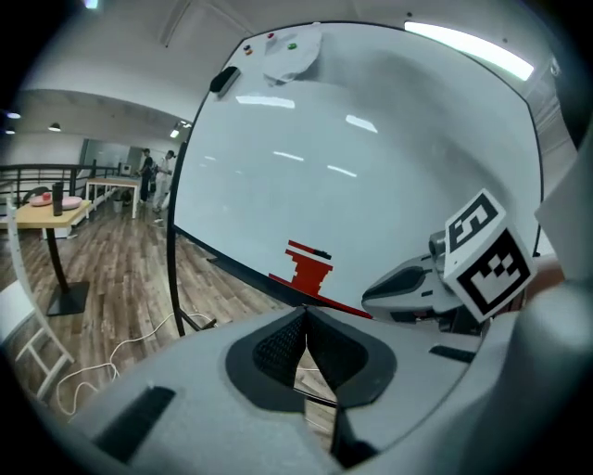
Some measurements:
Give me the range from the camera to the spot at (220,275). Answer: That's 146.6 centimetres.
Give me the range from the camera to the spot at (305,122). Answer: That's 24.4 centimetres.
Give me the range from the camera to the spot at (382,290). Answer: That's 17.9 centimetres.
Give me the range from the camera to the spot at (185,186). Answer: That's 38.1 centimetres.
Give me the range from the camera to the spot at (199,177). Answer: That's 35.4 centimetres.
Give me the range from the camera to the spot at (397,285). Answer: That's 17.2 centimetres.
